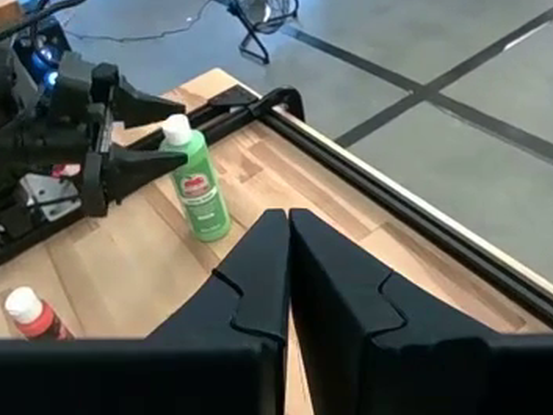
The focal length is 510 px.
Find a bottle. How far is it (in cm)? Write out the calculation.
Position in the image: (196, 184)
Edge pixels: (174, 185), (213, 170)
Size in pixels = √((213 - 174)² + (185 - 170)²) = 42 px
True size ≈ 4.6 cm
Depth = focal length · true size / size in pixels = 510 · 4.6 / 42 = 55.9 cm
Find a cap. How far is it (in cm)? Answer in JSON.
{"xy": [22, 306], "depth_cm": 46.7}
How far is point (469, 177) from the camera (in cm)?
175.2
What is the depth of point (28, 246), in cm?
66.1
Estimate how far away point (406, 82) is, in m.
2.263
